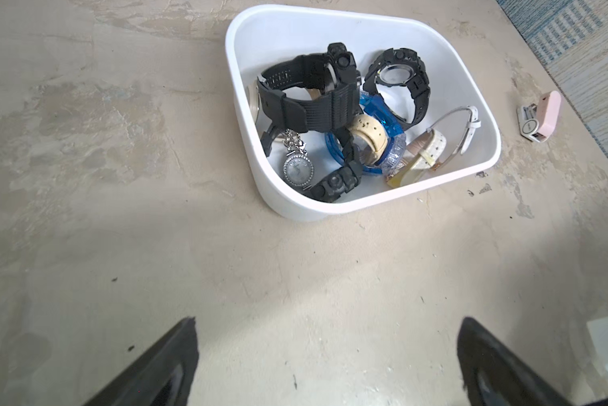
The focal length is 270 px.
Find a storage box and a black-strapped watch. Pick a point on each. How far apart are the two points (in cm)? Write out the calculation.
Storage box: pixel (274, 31), depth ≈ 22.4 cm
Black-strapped watch: pixel (396, 68), depth ≈ 28.6 cm
Difference in the image plane ≈ 11.8 cm
Depth difference = 28.6 - 22.4 = 6.2 cm
Total distance = sqrt(difference in the image plane^2 + depth difference^2) = sqrt(11.8^2 + 6.2^2) = 13.3 cm
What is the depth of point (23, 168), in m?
0.167
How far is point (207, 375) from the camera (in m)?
0.161
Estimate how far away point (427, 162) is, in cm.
22.6
